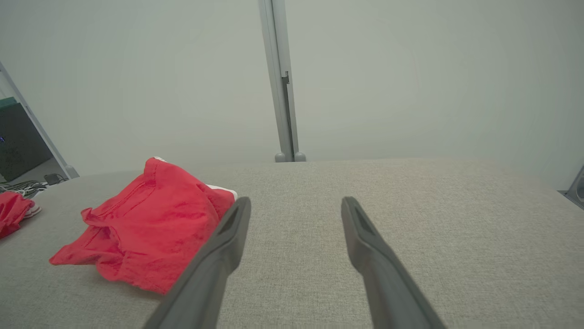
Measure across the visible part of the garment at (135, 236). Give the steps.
Actual size ≈ 14.6 cm
Opposite edges: (106, 278), (183, 170)
Size in the image = √((183 − 106)² + (278 − 170)²) = 133 px
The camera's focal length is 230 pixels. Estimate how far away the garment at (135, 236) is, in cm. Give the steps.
Distance from the camera = focal length × actual size ÷ size in the image = 230 × 14.6 ÷ 133 = 25.2 cm
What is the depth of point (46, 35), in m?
0.686
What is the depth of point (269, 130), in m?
0.782
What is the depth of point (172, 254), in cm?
23.3
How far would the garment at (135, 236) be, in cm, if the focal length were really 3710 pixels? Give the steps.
Distance from the camera = focal length × actual size ÷ size in the image = 3710 × 14.6 ÷ 133 = 407.3 cm
